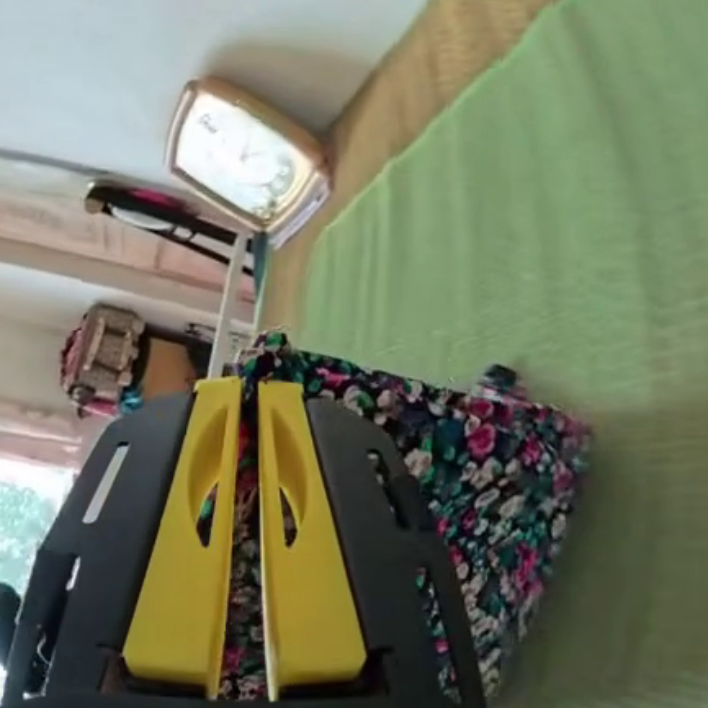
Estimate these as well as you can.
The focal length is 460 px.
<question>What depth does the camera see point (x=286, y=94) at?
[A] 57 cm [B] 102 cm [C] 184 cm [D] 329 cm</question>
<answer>[B]</answer>
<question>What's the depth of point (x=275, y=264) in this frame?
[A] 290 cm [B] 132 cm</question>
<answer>[B]</answer>
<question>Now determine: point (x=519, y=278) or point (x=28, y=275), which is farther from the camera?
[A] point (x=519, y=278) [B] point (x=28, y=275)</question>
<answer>[B]</answer>
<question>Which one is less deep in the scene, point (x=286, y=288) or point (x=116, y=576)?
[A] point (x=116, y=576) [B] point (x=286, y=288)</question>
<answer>[A]</answer>
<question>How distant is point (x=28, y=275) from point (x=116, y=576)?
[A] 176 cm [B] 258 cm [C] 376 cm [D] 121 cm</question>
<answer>[B]</answer>
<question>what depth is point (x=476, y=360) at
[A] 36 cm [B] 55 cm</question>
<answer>[B]</answer>
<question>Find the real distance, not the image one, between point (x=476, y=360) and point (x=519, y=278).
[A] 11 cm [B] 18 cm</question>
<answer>[A]</answer>
